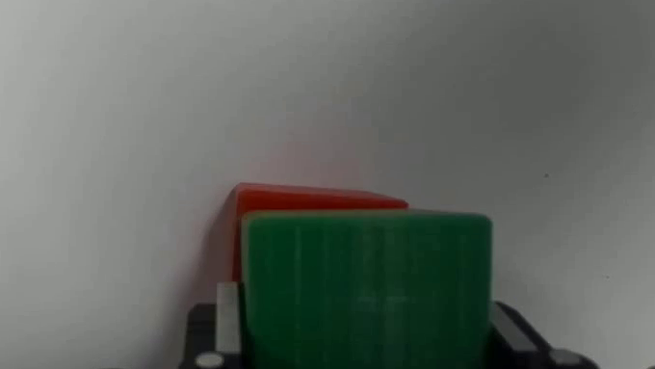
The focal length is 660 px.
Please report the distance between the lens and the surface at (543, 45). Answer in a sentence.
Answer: The distance from the camera to the surface at (543, 45) is 25.0 centimeters.
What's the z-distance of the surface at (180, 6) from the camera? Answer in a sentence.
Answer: The surface at (180, 6) has a depth from the camera of 23.0 centimeters.
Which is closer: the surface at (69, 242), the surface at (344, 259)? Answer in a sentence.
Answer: For the surface at (69, 242) versus the surface at (344, 259), closer to the camera is the surface at (344, 259).
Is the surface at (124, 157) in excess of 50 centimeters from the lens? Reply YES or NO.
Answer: NO
